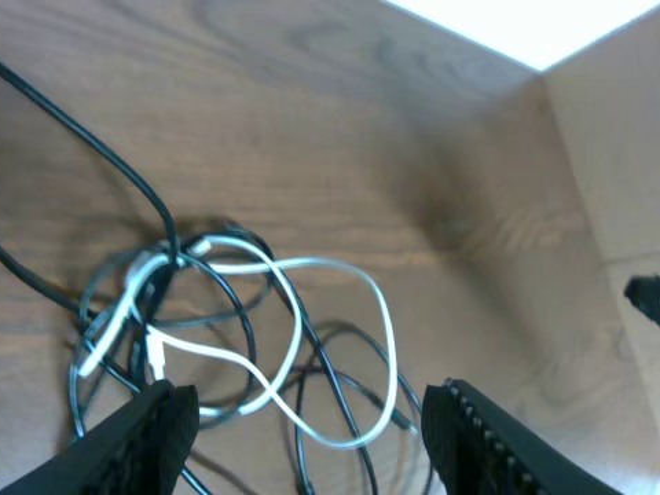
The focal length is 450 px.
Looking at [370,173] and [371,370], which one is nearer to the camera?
[371,370]

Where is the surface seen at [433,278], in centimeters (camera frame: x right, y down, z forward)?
(11.1, 3.3, 48.8)

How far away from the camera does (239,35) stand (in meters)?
0.390

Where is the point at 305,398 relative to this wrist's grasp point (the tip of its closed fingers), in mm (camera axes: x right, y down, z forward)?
(-14, 80, 241)

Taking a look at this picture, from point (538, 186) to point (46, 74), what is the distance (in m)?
0.718

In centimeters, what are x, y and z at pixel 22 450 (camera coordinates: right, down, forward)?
(-15.3, 10.1, 21.4)

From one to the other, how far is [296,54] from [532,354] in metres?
0.472

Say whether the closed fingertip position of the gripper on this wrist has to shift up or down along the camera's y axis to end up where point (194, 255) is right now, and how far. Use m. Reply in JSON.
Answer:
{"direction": "up", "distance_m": 0.029}

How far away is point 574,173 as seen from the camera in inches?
35.59

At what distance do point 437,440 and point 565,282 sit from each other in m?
0.750

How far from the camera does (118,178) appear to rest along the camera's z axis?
283 mm

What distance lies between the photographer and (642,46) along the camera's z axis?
0.807 m

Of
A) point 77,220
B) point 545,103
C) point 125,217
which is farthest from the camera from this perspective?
point 545,103

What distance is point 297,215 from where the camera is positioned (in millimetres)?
380

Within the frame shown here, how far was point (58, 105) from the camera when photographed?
0.269 m

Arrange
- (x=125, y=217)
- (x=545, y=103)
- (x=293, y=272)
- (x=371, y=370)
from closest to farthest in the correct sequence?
1. (x=125, y=217)
2. (x=293, y=272)
3. (x=371, y=370)
4. (x=545, y=103)

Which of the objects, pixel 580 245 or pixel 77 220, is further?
pixel 580 245

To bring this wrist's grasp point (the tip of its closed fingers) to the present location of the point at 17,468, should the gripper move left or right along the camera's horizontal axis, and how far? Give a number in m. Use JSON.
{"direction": "left", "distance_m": 0.149}

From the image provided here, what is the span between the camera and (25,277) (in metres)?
0.233

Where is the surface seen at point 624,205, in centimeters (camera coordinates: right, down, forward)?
(55.0, -7.8, 85.0)

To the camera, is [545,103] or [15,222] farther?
[545,103]

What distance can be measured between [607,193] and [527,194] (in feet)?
0.863

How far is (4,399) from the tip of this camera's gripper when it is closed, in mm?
202

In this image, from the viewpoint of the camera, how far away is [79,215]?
0.260 metres

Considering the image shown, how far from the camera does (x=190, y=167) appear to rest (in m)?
0.321

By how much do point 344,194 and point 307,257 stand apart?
86mm

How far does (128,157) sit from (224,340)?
5.46 inches
